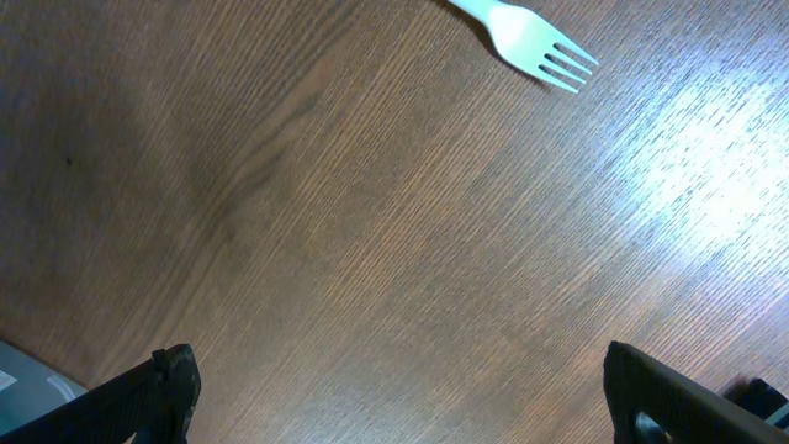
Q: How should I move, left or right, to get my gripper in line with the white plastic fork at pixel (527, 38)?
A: Right.
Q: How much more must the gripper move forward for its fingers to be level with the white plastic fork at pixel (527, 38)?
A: 154 mm.
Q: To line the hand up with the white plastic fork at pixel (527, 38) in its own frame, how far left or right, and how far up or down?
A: Right 69 mm, up 71 mm.
